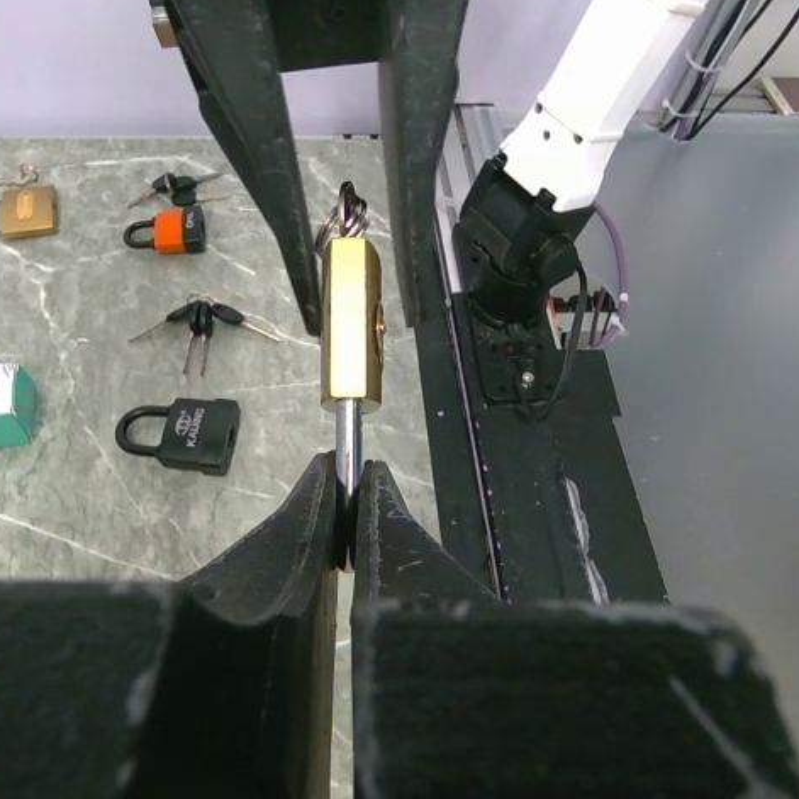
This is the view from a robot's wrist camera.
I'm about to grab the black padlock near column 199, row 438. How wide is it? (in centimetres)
5.2 centimetres

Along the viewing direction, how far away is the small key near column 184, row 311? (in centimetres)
55.7 centimetres

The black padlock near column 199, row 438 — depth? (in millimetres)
479 millimetres

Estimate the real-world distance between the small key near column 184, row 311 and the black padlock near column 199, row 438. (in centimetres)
13.3 centimetres

